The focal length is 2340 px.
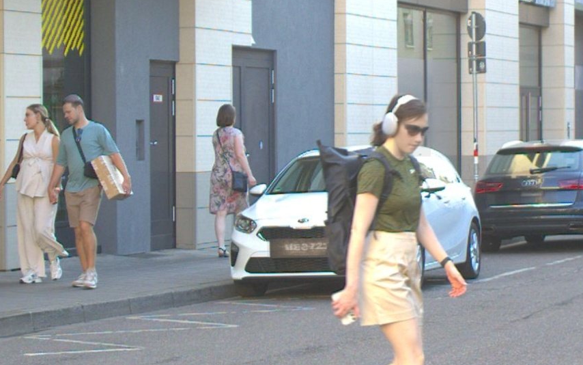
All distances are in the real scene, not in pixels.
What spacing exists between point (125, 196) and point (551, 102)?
25.7 m

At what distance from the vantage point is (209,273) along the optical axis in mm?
25542

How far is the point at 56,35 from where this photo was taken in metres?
23.6

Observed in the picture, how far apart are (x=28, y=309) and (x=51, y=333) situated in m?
1.56

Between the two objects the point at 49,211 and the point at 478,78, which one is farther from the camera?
the point at 478,78

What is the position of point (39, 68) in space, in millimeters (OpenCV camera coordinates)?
(-2506, -1134, 23243)

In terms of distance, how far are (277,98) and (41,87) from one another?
7351mm

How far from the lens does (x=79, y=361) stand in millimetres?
17067

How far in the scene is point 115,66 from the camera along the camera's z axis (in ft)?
84.9

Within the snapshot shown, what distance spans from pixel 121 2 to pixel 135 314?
22.2 feet

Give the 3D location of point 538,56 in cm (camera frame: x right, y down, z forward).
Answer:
(451, -229, 4285)

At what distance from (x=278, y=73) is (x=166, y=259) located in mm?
4493

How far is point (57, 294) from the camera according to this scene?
2172 cm

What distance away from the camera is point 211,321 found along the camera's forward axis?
20794 millimetres

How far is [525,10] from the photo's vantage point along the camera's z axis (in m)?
42.1

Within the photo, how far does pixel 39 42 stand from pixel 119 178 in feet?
8.11

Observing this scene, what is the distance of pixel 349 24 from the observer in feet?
108

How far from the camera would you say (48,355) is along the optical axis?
1765cm

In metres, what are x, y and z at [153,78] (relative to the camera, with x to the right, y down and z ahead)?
(-1.55, -1.16, 26.23)
